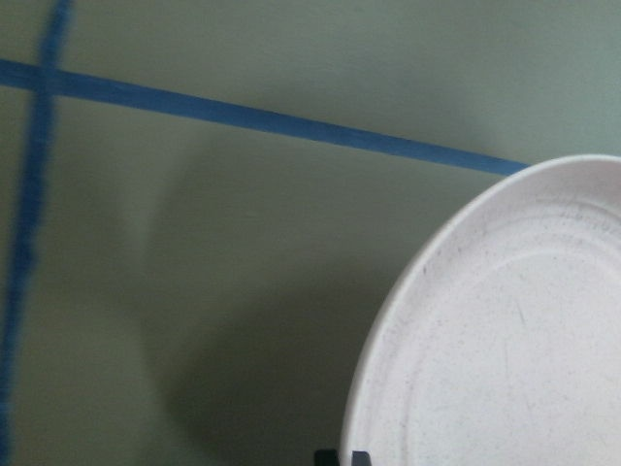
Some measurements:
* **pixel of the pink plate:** (505,339)
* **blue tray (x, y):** blue tray not found
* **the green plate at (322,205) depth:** green plate not found
